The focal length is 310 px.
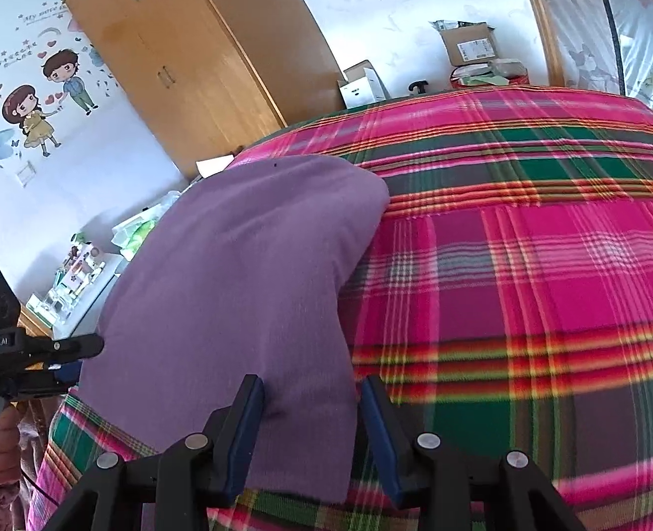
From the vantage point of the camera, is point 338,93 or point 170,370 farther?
point 338,93

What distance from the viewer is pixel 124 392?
148 mm

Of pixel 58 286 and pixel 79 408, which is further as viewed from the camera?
pixel 58 286

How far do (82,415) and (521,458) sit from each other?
0.33 m

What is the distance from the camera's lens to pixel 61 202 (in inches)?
40.76

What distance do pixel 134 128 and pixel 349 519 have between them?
6.026 ft

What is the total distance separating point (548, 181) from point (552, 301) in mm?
115

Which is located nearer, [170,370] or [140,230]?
[170,370]

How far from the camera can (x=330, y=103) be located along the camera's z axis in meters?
1.32

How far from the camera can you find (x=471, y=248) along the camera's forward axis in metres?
0.17

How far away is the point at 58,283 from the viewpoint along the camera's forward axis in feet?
2.89

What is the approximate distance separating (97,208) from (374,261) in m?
1.59

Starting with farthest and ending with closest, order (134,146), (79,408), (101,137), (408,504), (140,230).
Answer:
(134,146), (101,137), (140,230), (79,408), (408,504)

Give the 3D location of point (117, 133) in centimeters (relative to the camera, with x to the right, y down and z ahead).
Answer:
(-108.9, -75.0, 123.3)

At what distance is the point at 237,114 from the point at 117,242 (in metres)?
0.68

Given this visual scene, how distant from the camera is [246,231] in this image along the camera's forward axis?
188 mm

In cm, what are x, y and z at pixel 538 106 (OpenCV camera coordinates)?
(26.9, -21.1, 27.8)

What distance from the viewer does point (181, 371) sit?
0.14 meters

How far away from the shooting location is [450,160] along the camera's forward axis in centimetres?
24.3

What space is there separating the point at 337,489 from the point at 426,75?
1.50 meters

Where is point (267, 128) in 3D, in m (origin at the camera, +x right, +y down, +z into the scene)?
(-0.221, -0.545, 1.098)

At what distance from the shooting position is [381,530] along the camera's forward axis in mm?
80

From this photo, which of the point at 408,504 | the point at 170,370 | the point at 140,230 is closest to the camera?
the point at 408,504
